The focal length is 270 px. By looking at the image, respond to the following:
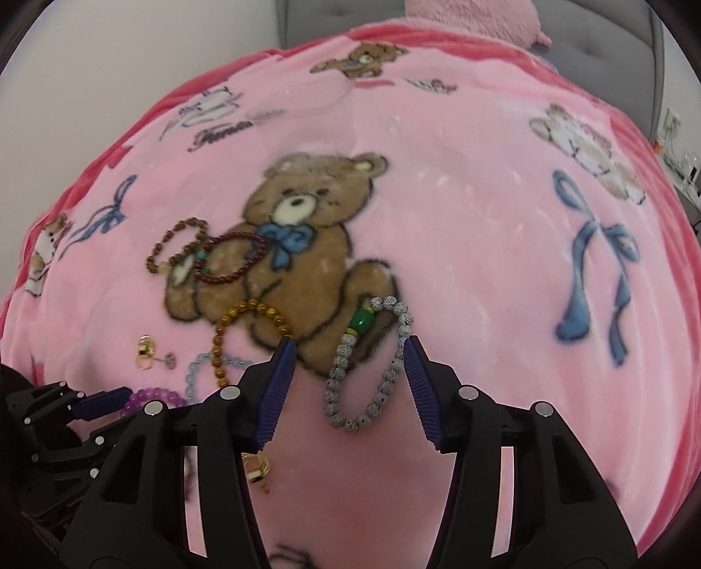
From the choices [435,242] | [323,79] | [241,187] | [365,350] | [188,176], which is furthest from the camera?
[323,79]

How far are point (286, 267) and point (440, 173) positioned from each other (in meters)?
0.162

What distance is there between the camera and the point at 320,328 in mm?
165

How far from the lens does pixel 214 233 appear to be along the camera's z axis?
0.743ft

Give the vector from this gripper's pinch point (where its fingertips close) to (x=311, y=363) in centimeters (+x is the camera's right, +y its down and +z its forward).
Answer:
(-2.3, 1.4, 2.4)

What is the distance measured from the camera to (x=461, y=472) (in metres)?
0.047

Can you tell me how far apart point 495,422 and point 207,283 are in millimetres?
207

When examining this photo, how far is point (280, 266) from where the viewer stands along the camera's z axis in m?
0.193

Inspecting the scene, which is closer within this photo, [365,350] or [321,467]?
[321,467]

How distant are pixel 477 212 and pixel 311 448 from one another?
20.3 centimetres

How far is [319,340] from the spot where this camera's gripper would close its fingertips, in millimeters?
36

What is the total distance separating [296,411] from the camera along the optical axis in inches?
5.40

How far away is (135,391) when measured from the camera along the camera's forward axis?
14.8 centimetres

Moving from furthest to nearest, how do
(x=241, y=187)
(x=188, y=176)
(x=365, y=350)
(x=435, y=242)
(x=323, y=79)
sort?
(x=323, y=79)
(x=188, y=176)
(x=241, y=187)
(x=435, y=242)
(x=365, y=350)

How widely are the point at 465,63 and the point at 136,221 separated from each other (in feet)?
2.181

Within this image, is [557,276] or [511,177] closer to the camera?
[557,276]

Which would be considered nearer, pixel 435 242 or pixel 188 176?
pixel 435 242

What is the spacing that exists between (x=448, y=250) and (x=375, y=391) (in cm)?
10.7

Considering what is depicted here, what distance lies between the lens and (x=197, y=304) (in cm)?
18.5

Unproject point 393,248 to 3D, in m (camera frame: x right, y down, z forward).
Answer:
(0.032, -0.020, 0.187)

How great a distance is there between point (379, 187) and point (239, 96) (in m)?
0.423

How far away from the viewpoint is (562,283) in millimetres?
149

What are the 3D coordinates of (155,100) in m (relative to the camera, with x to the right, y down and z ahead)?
(-0.664, -0.607, 0.596)

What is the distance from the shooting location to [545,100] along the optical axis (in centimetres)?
33.6

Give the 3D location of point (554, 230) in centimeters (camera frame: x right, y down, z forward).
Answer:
(17.2, -3.9, 17.4)

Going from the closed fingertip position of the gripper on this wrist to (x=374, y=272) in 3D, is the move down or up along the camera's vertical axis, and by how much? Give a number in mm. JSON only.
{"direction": "up", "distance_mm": 39}

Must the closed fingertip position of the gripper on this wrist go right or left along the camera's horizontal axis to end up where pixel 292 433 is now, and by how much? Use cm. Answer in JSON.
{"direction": "left", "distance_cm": 3.2}
